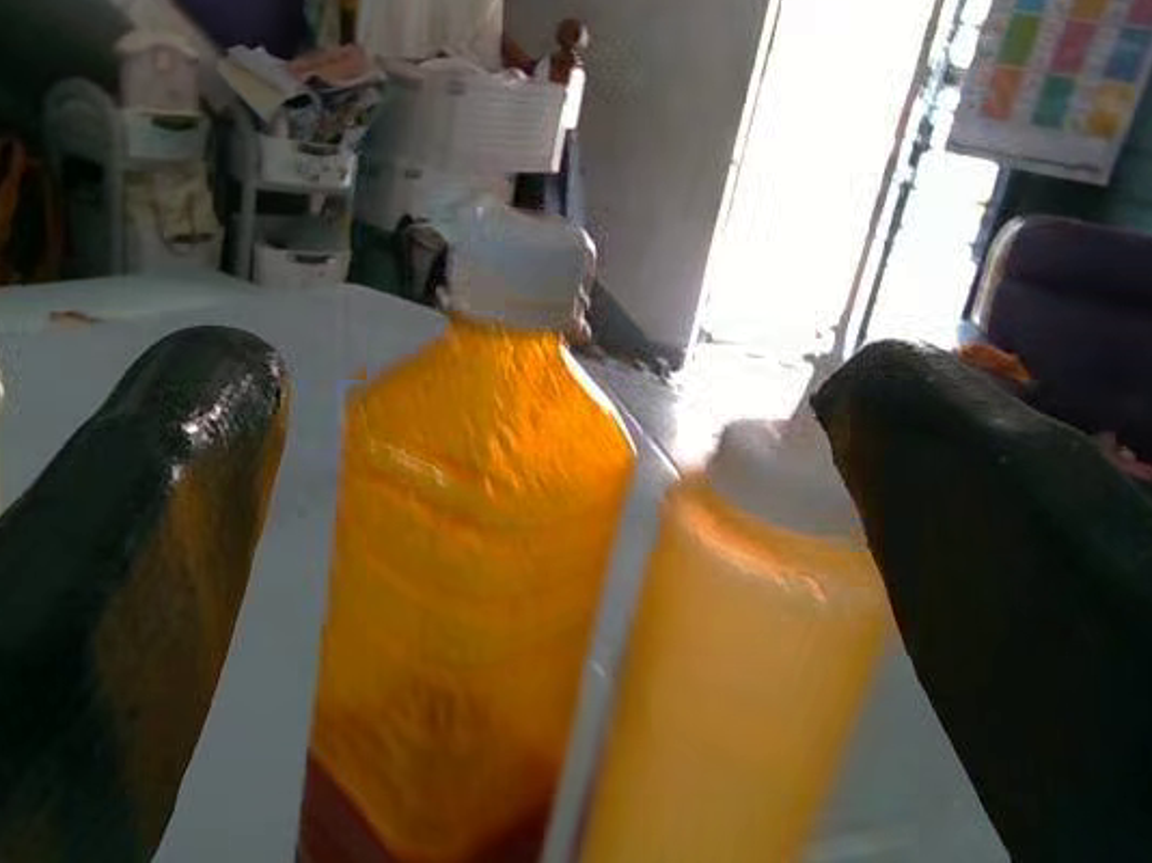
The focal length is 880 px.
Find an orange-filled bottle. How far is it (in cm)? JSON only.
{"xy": [488, 458], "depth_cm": 17.7}
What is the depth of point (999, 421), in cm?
7.8
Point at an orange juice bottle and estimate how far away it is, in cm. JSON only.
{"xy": [760, 620], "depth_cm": 17.7}
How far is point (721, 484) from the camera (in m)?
0.19
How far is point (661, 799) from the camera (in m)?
0.19
